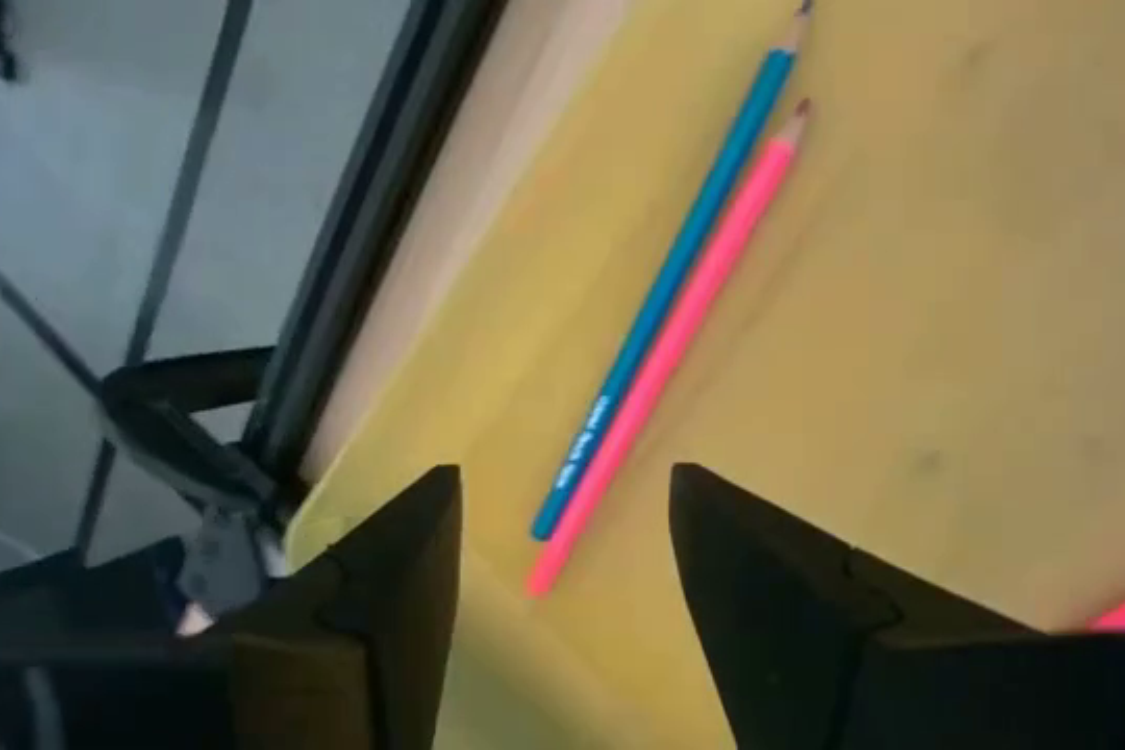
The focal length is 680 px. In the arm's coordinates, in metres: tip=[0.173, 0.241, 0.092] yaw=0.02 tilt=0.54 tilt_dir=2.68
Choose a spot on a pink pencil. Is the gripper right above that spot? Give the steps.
Pink pencil: pixel (682, 342)
Where the gripper would land: (708, 412)
Offset right in the picture ~ -0.008 m
Offset up in the picture ~ 0.021 m
Picture right, in the arm's axes = (cos(yaw), sin(yaw)) = (cos(0.02), sin(0.02)) = (1.000, 0.020)
Picture up, in the arm's axes = (-sin(yaw), cos(yaw)) = (-0.020, 1.000)
Move = offset right * picture right + offset up * picture up = -0.008 * (1.000, 0.020) + 0.021 * (-0.020, 1.000) = (-0.008, 0.021) m
Goal = tip + move = (0.173, 0.241) + (-0.008, 0.021) = (0.165, 0.262) m
Length of the move = sqrt((-0.008)**2 + 0.021**2) = 0.022 m
Lined up (within 0.02 m)? 0.022 >= 0.02, so no
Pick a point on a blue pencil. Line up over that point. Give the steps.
Blue pencil: pixel (671, 282)
Where the gripper would land: (708, 412)
Offset right in the picture ~ -0.010 m
Offset up in the picture ~ 0.039 m
Picture right, in the arm's axes = (cos(yaw), sin(yaw)) = (cos(0.02), sin(0.02)) = (1.000, 0.020)
Picture up, in the arm's axes = (-sin(yaw), cos(yaw)) = (-0.020, 1.000)
Move = offset right * picture right + offset up * picture up = -0.010 * (1.000, 0.020) + 0.039 * (-0.020, 1.000) = (-0.011, 0.039) m
Goal = tip + move = (0.173, 0.241) + (-0.011, 0.039) = (0.162, 0.280) m
Length of the move = sqrt((-0.011)**2 + 0.039**2) = 0.041 m
Lined up before moving (within 0.02 m)? 0.041 >= 0.02, so no
